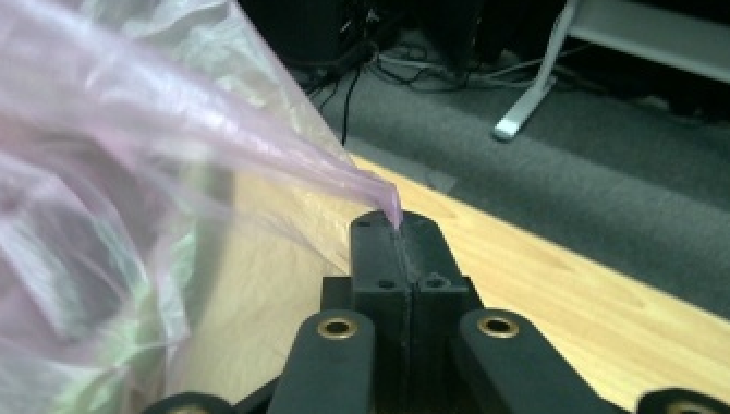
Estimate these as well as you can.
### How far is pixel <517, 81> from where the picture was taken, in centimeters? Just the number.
186.1

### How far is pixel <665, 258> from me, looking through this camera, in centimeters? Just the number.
128.4

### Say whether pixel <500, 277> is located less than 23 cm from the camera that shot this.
no

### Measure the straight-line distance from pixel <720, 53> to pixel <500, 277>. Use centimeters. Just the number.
161.7

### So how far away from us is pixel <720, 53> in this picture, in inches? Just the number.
58.7

